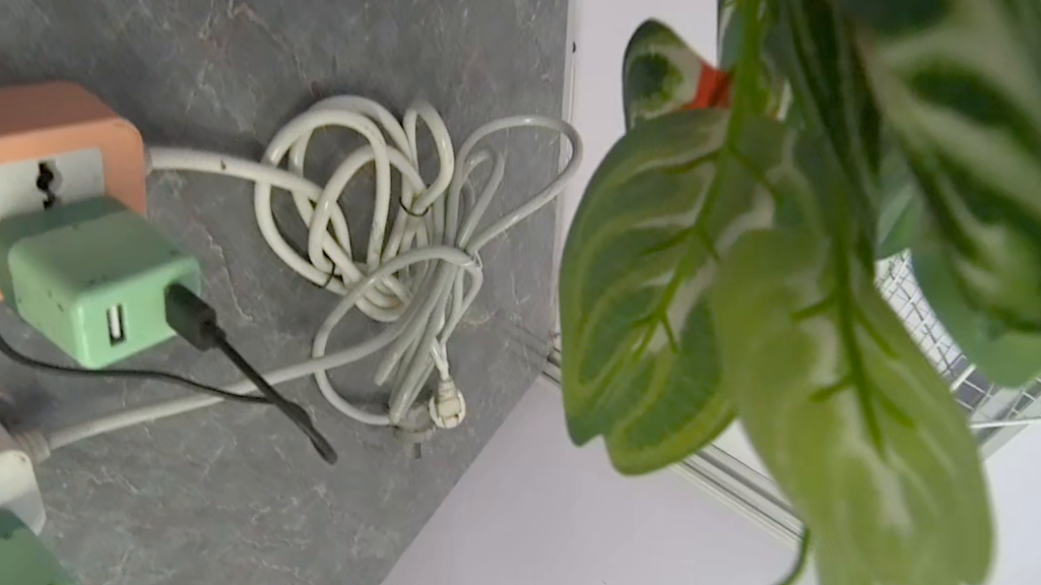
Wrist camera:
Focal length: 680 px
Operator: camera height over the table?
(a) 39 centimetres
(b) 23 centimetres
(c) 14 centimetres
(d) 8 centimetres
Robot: b
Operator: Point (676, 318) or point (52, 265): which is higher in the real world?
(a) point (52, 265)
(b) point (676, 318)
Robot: b
